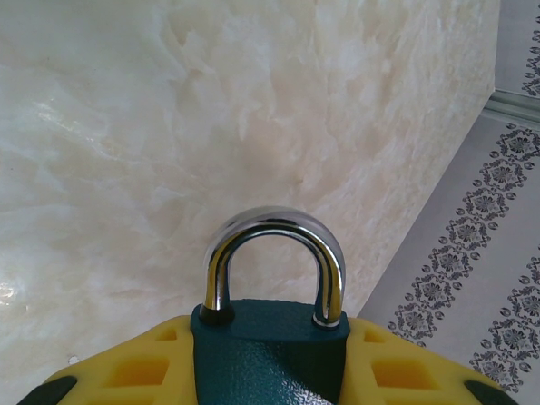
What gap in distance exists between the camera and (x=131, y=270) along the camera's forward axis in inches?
7.94

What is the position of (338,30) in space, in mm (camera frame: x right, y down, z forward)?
(47, -118, 246)

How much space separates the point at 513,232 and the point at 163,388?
0.683m

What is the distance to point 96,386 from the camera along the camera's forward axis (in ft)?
0.196

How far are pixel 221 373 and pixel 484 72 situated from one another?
1.995ft

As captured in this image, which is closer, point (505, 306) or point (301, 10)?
point (301, 10)

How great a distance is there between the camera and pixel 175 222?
211 mm

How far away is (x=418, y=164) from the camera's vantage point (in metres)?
0.492

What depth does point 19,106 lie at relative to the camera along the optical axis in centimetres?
13.0

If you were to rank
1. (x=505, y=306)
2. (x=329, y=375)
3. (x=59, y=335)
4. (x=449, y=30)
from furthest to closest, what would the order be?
(x=505, y=306), (x=449, y=30), (x=59, y=335), (x=329, y=375)

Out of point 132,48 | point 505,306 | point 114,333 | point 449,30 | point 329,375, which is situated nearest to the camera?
point 329,375

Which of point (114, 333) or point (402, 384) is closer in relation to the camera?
point (402, 384)

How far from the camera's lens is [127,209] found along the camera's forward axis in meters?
0.183

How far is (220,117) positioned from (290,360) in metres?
0.153

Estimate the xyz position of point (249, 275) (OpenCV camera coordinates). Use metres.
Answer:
(-0.017, 0.061, 0.296)

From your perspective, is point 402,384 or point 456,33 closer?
point 402,384

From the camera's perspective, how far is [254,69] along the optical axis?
20.5cm

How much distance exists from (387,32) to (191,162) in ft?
0.666

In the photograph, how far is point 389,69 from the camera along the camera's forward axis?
321 mm

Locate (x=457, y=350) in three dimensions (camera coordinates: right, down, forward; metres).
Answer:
(0.308, 0.243, 0.578)

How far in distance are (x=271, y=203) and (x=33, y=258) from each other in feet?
0.531

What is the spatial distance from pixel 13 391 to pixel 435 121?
1.621 ft

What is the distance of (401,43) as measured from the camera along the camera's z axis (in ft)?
1.036
